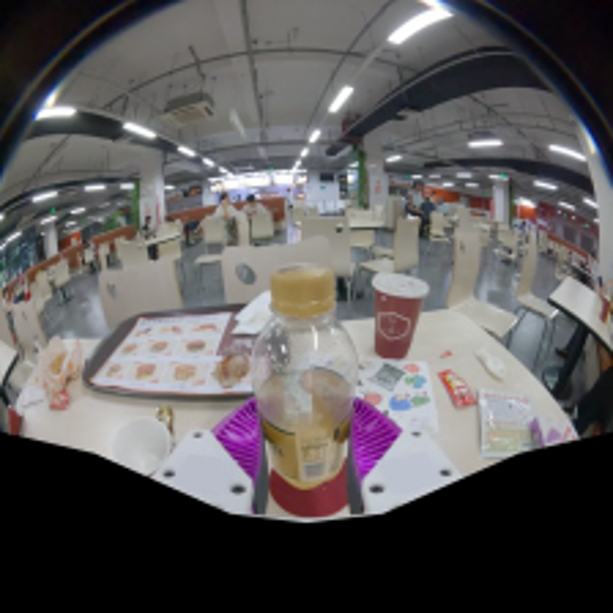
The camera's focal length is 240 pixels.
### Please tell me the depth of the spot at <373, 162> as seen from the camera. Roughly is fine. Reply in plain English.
Maybe 18 ft.

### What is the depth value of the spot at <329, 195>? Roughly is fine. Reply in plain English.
That's 22 ft.

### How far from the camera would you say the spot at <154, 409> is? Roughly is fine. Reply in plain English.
The camera is 1 ft from the spot at <154, 409>.

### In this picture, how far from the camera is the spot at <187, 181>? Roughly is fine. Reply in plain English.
Maybe 20 ft.

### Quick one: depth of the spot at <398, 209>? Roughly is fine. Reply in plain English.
That's 19 ft.

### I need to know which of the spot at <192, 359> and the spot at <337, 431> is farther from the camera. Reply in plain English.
The spot at <192, 359> is more distant.

